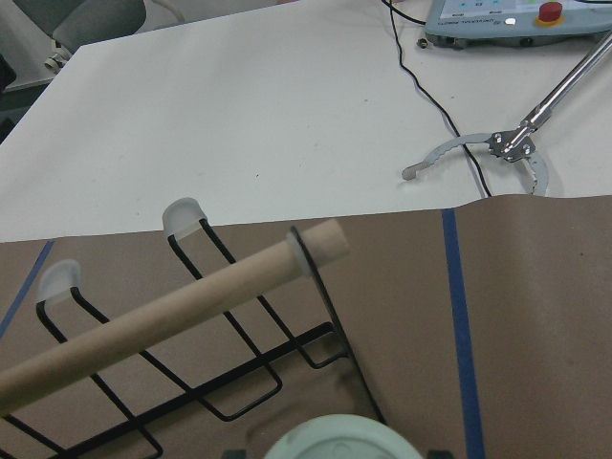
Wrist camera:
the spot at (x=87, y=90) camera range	910mm.
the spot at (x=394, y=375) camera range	294mm.
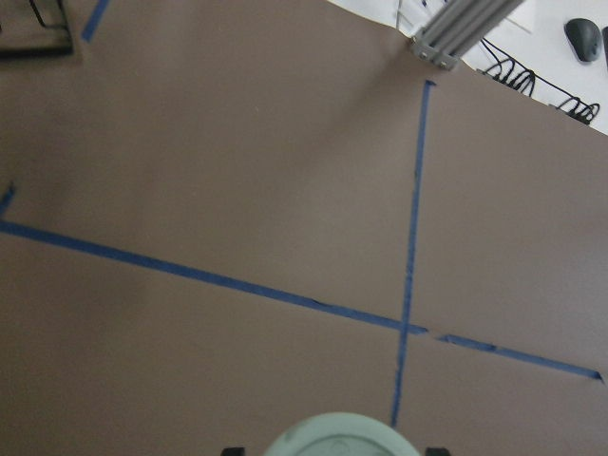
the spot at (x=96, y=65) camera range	431mm.
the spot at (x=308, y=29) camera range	549mm.
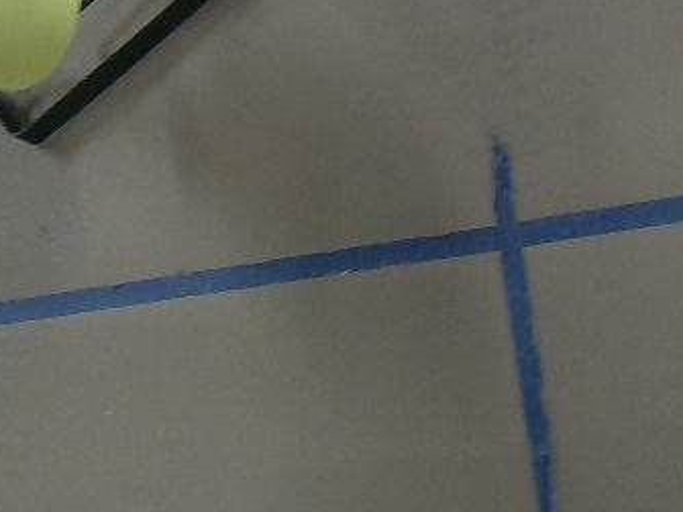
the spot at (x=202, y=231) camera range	396mm.
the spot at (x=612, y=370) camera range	344mm.
